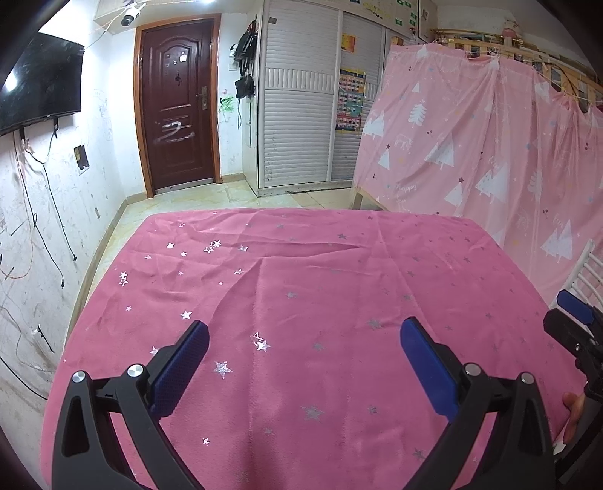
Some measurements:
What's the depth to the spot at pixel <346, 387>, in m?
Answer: The camera sees the spot at pixel <346, 387> at a depth of 0.13 metres.
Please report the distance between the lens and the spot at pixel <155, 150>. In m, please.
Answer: The estimated depth of the spot at pixel <155, 150> from the camera is 1.93 metres.
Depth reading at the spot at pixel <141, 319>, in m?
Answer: The spot at pixel <141, 319> is at a depth of 0.16 metres.
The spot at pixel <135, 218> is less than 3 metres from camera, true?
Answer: yes
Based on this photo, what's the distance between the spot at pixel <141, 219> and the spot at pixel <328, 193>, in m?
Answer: Straight-line distance, the spot at pixel <141, 219> to the spot at pixel <328, 193>: 1.87 metres.
